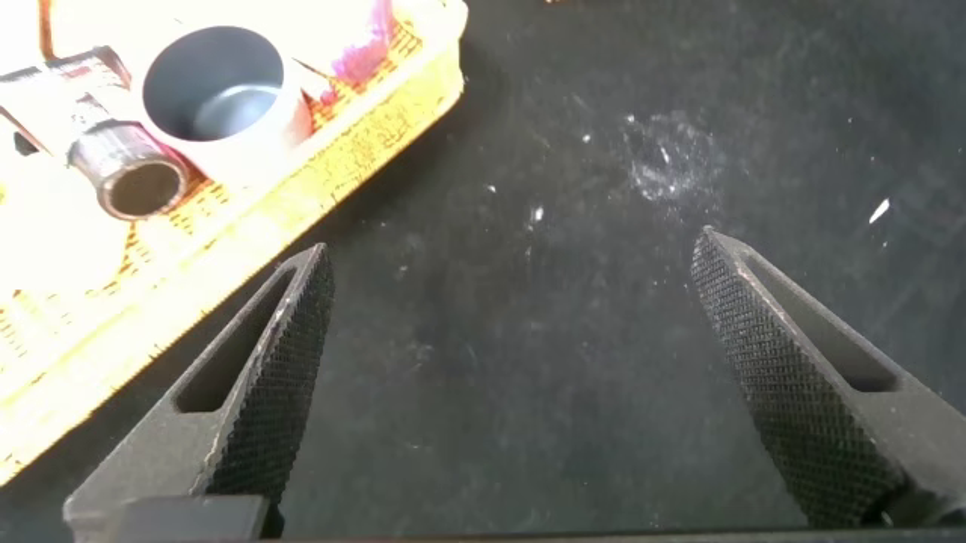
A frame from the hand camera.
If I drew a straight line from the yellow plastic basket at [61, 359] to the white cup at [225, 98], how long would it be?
19 centimetres.
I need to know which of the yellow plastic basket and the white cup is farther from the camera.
The white cup.
